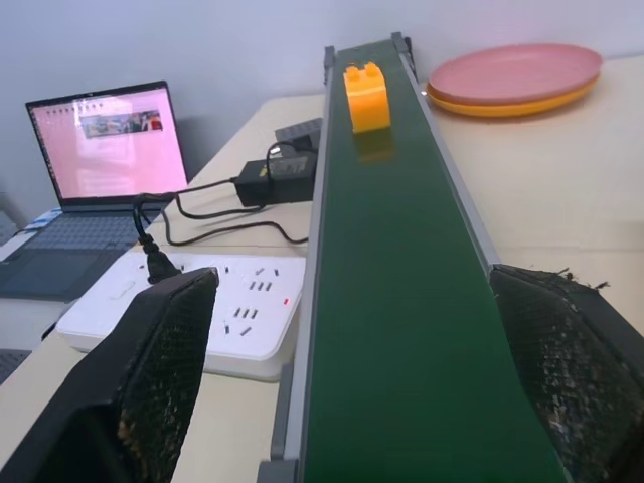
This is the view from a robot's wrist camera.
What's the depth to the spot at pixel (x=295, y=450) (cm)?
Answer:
14.2 centimeters.
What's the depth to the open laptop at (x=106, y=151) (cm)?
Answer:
80.6 centimeters.
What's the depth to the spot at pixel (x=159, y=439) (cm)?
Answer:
6.7 centimeters.
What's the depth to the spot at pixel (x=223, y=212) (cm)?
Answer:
42.9 centimeters.
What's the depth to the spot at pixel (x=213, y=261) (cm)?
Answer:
32.4 centimeters.
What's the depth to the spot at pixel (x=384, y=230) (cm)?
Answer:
24.0 centimeters.
